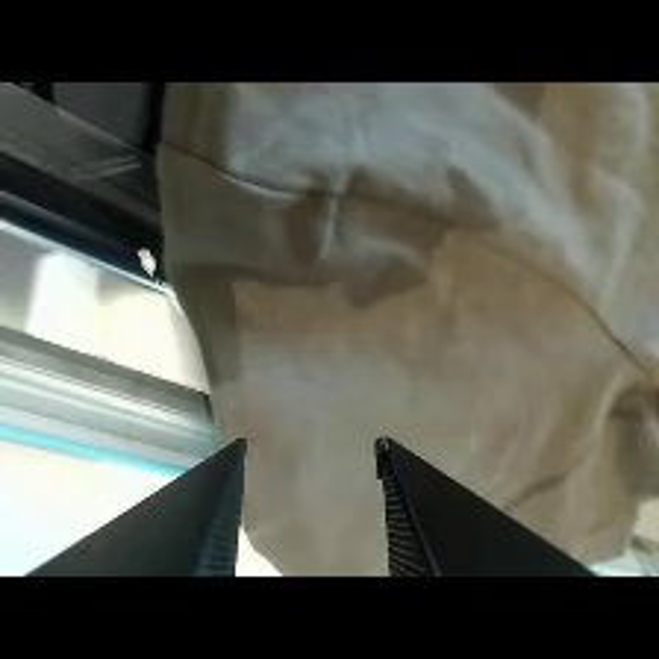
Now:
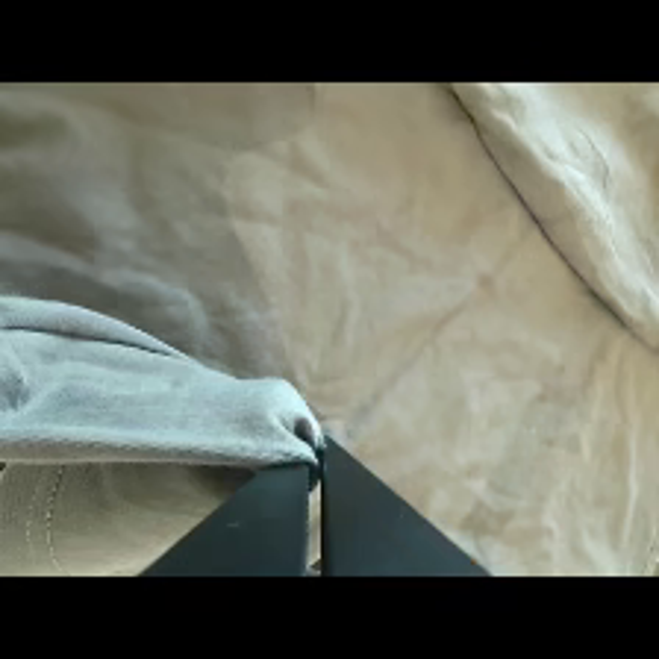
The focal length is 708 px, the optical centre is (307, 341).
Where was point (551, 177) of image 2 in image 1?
out of view
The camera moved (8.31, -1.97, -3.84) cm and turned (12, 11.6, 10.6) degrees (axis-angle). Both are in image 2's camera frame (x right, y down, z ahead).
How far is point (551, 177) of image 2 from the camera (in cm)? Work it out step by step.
Same point in image 1: out of view, so can't triangulate
Depth ≈ 32.4 cm
